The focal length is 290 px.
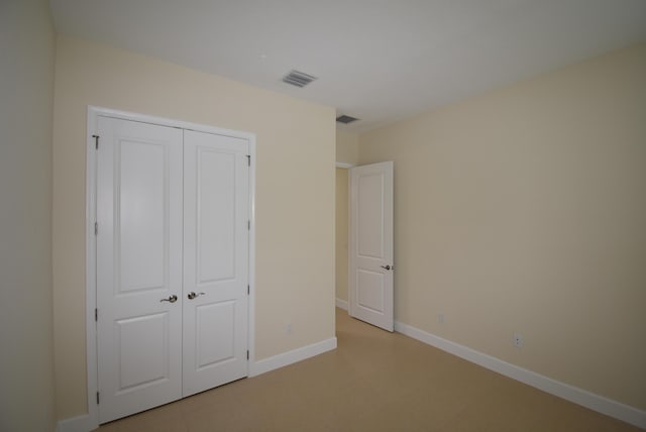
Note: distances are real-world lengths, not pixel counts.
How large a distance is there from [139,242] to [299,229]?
1516 millimetres

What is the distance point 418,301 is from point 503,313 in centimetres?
105

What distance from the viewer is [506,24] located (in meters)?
2.02

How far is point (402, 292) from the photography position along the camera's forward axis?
407 centimetres

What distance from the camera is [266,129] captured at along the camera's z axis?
9.91ft

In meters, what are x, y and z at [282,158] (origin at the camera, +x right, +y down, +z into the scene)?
(-0.44, -0.61, 3.12)

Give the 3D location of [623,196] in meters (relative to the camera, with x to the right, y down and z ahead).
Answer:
(2.39, -0.16, 2.30)

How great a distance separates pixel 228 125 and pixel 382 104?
1.81 meters

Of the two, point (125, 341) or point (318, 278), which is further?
point (318, 278)

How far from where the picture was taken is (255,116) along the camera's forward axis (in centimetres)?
295

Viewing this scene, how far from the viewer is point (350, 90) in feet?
10.0

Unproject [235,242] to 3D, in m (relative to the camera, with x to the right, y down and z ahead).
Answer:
(-0.85, 0.26, 2.83)

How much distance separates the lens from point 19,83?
1.19m

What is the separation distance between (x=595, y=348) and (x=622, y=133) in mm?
1779

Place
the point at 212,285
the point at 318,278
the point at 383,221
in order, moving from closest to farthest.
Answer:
the point at 212,285
the point at 318,278
the point at 383,221

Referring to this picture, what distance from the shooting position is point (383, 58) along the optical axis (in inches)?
96.0

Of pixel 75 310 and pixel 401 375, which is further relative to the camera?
pixel 401 375

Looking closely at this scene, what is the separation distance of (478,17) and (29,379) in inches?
127

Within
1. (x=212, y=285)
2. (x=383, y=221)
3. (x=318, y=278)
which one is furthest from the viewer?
(x=383, y=221)

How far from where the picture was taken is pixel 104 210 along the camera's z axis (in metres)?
2.22

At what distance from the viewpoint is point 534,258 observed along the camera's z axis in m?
2.79

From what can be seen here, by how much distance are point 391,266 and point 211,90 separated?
3.01m

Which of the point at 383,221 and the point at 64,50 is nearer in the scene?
the point at 64,50
